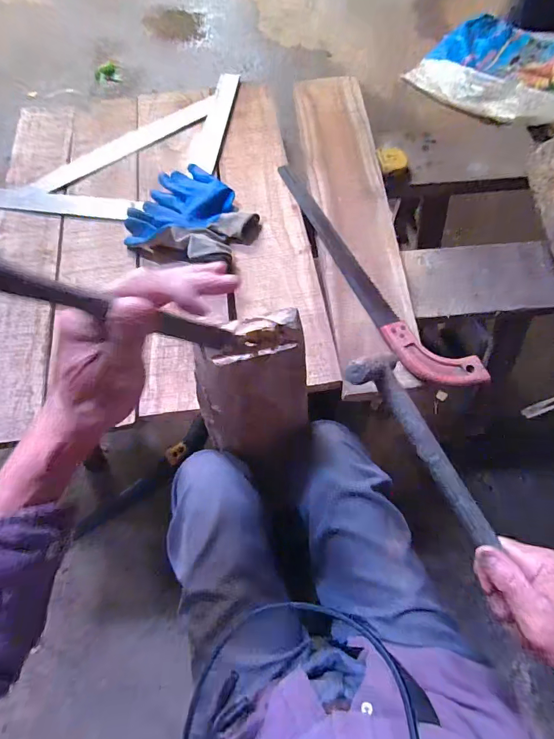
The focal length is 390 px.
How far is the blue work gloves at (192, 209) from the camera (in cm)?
62.7
